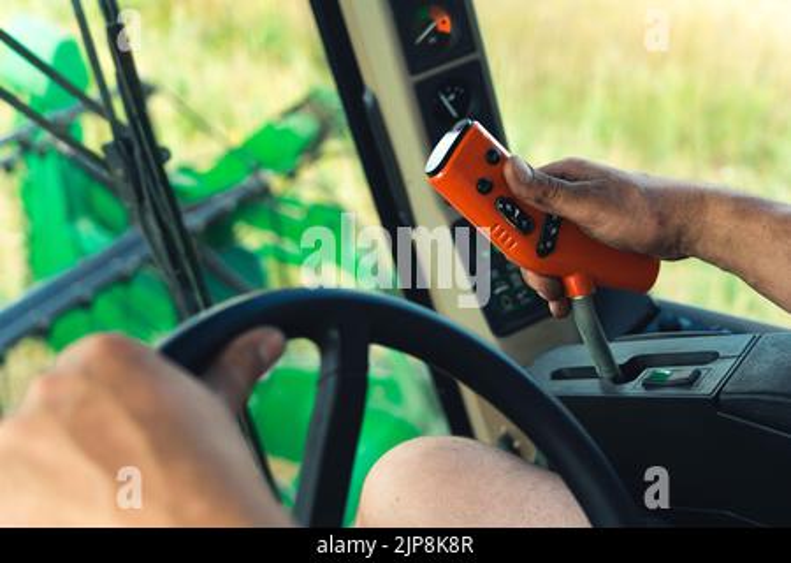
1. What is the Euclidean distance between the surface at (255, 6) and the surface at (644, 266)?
Estimated: 56.6cm.
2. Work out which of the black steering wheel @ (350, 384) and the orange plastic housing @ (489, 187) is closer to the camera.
The black steering wheel is nearer the lens.
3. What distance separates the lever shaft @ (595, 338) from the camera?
Looks like 155.4cm.
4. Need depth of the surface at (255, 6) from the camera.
187.9cm, roughly.
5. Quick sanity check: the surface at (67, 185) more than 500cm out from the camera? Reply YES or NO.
NO
